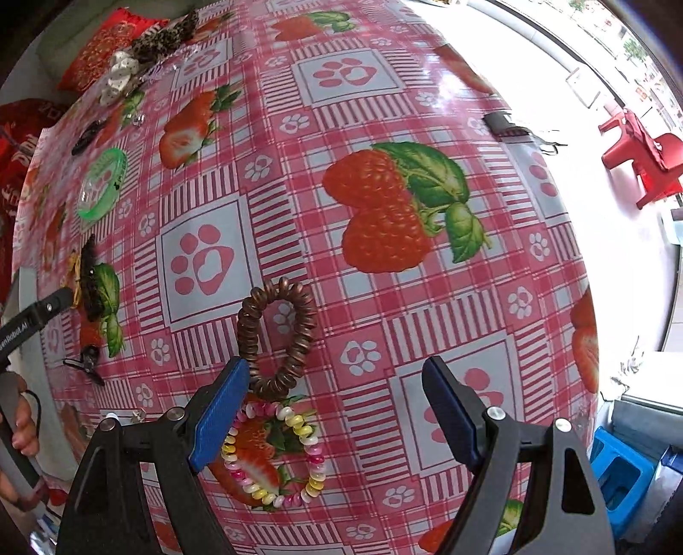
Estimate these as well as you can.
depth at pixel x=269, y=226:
0.142m
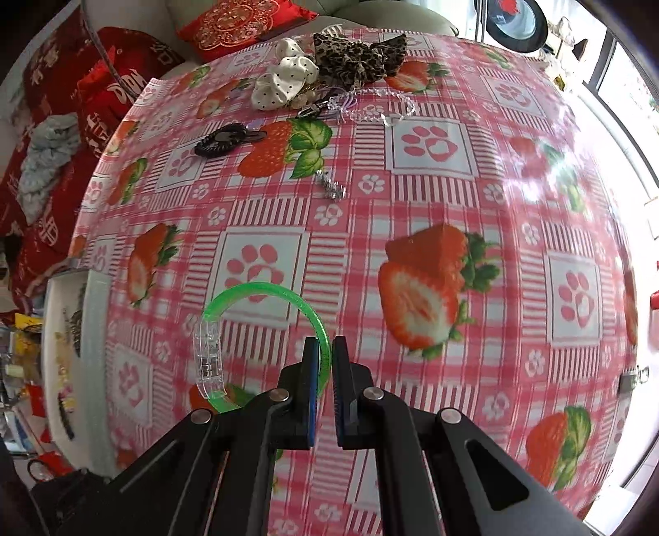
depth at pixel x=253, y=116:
0.230m
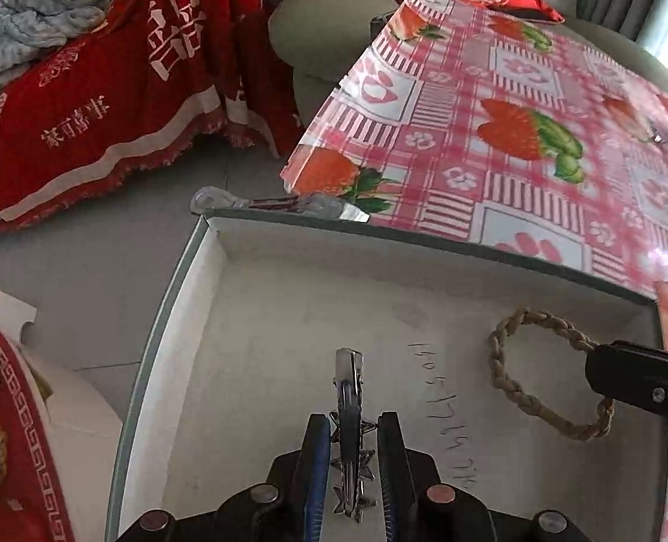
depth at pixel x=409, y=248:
0.139m
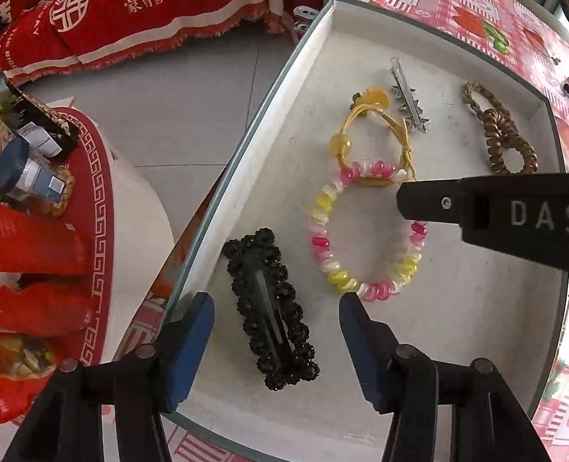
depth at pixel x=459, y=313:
0.128m
